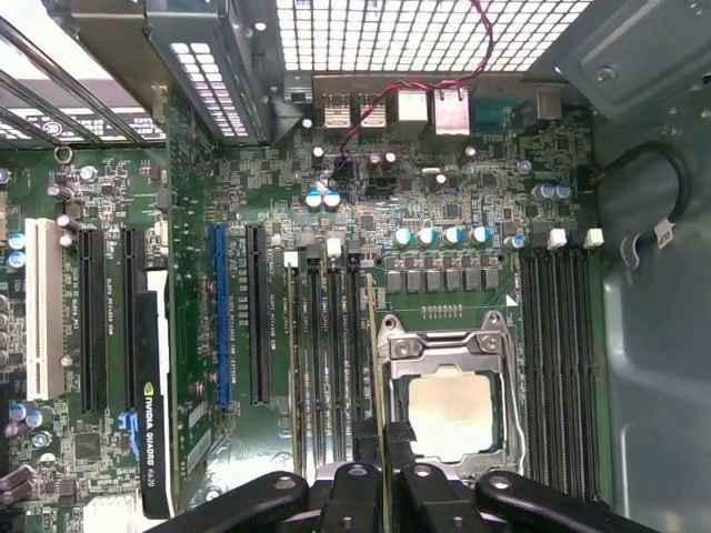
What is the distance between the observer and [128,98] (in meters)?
0.19

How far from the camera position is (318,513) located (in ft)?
0.34

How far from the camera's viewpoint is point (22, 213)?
21.7cm

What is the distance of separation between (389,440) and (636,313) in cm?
16.1

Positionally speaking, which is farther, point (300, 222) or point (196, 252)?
point (300, 222)

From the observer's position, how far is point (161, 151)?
0.23m

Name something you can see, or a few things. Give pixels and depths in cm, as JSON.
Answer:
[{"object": "big green board", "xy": [444, 179], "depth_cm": 22.3}, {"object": "square chip socket", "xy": [450, 412], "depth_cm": 22.4}]

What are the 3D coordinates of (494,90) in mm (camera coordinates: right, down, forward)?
(69, -90, 216)

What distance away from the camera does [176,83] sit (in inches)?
6.25

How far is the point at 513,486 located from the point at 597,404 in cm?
16.4

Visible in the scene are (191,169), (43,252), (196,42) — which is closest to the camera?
(196,42)

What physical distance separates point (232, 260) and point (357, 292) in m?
0.07

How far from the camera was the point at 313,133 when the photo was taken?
231mm

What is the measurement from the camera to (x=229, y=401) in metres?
0.22

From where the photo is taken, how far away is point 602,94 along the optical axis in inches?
7.31

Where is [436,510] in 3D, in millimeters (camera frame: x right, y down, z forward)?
(17, 51, 93)

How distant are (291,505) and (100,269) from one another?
0.567 feet

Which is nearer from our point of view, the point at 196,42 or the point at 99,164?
the point at 196,42
